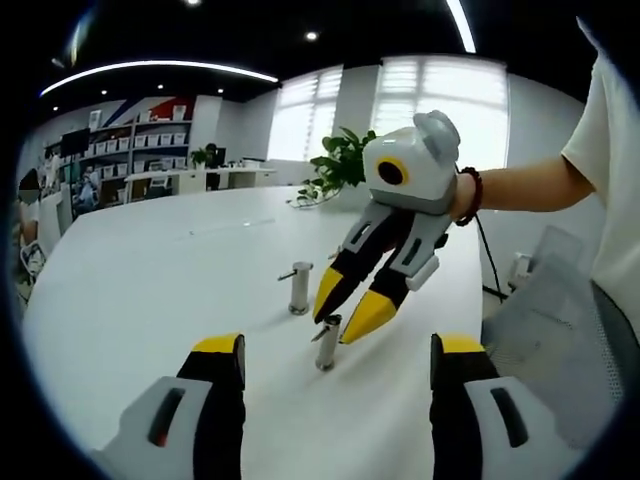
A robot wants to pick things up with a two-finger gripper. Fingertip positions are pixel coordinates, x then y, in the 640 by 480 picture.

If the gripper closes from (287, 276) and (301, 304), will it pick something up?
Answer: Yes

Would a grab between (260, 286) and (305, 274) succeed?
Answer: No

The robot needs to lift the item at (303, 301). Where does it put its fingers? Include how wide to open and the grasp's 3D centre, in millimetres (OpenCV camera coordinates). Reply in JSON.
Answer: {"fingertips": [[277, 284], [320, 294]], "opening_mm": 53, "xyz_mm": [-43, 54, 244]}

